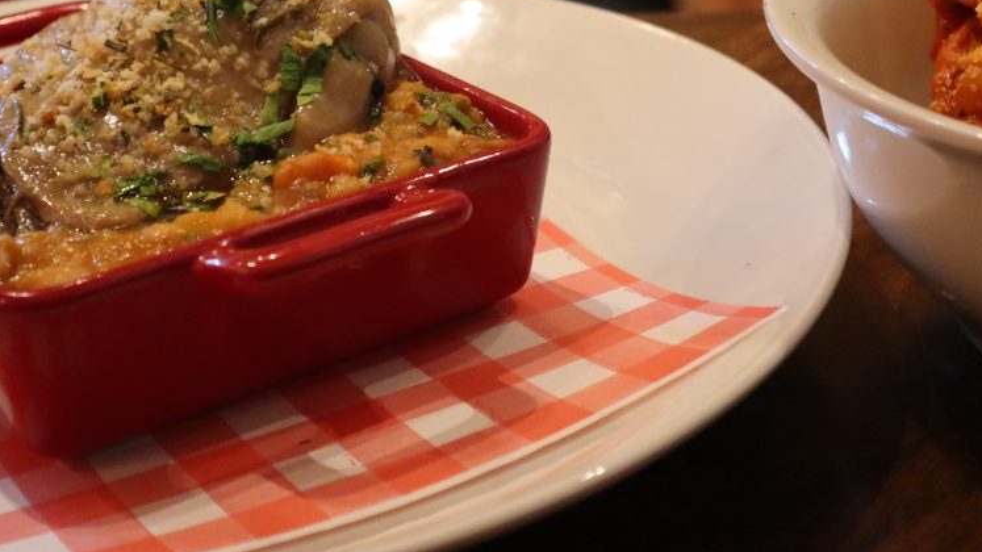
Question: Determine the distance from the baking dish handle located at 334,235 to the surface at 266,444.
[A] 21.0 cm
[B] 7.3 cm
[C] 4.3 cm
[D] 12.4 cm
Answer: [C]

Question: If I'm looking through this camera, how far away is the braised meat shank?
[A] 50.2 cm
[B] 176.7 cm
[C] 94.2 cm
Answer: [A]

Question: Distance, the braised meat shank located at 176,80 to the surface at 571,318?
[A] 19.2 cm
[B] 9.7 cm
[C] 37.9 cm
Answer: [B]

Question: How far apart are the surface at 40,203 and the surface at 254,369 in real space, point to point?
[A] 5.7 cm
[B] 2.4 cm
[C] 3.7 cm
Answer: [A]

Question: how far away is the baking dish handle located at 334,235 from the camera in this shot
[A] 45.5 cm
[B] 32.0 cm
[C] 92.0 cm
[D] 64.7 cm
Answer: [A]

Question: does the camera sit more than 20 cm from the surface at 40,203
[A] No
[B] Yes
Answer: [B]

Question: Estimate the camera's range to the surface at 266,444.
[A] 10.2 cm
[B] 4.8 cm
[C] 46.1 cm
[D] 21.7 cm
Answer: [C]

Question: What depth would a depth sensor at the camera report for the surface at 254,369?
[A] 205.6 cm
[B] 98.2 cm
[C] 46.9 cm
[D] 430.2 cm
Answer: [C]

